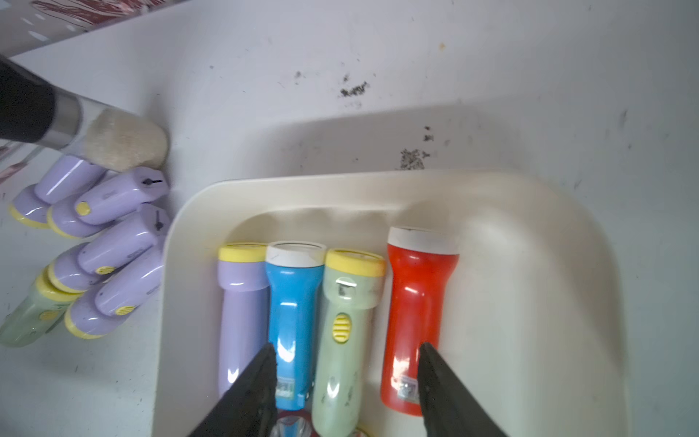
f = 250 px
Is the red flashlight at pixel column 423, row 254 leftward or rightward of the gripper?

It's right for the red flashlight at pixel column 423, row 254.

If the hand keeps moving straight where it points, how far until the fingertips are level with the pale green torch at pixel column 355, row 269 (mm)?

About 69mm along the axis.

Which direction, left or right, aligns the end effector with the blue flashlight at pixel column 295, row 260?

The blue flashlight at pixel column 295, row 260? left.

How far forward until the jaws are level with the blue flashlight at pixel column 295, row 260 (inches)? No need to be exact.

Around 3in forward.

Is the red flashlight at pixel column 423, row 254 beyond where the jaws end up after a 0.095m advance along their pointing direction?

no

